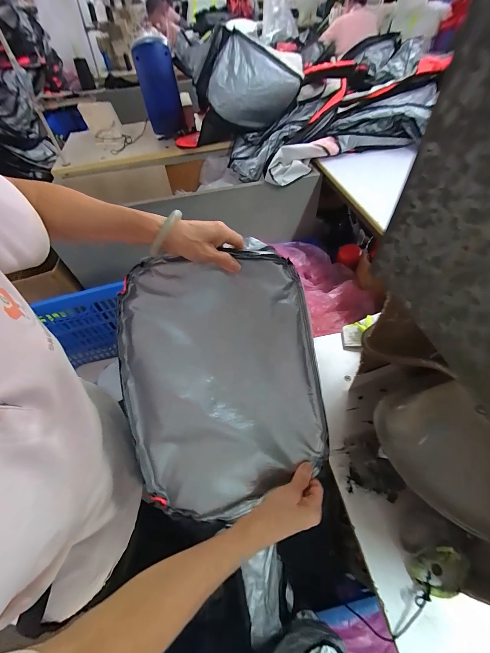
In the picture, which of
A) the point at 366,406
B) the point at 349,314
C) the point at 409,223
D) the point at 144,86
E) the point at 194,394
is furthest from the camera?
the point at 144,86

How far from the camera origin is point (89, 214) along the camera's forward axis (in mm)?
339

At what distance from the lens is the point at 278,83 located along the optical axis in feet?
3.339

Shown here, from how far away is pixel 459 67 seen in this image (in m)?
0.168

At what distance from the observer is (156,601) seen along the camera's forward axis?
0.855ft

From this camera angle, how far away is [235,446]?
378 millimetres

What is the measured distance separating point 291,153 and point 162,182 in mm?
660

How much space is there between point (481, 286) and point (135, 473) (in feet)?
1.638

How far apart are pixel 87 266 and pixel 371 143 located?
1.350m

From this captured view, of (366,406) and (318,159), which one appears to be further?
(318,159)

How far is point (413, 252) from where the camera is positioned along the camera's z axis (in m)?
0.250

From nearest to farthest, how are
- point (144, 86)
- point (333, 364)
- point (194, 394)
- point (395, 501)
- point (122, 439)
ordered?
point (194, 394) < point (122, 439) < point (395, 501) < point (333, 364) < point (144, 86)

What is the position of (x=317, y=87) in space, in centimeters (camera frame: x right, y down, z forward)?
(32.1, -106.6, 117.2)

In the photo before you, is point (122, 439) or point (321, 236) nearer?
point (122, 439)

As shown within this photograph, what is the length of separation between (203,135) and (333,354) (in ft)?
3.632

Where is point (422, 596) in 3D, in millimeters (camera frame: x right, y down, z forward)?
(272, 414, 403)

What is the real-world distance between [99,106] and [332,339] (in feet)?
5.075

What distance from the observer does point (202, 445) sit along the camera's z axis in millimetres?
372

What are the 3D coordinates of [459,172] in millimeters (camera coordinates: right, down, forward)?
(152, -109, 186)

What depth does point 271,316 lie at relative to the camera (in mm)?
410

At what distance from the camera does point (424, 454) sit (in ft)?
1.147

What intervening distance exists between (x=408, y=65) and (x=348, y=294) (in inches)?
41.19

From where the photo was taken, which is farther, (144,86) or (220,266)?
(144,86)
